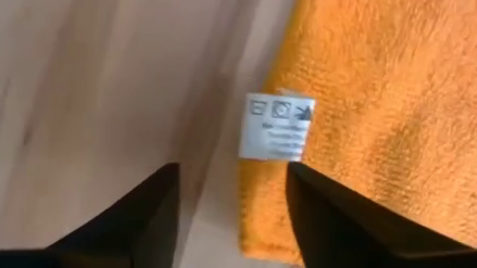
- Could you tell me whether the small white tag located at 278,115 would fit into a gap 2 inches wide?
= yes
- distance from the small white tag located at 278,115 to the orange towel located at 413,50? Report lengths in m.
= 0.048
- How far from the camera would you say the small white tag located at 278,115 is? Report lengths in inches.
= 4.2
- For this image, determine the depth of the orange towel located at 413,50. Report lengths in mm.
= 110
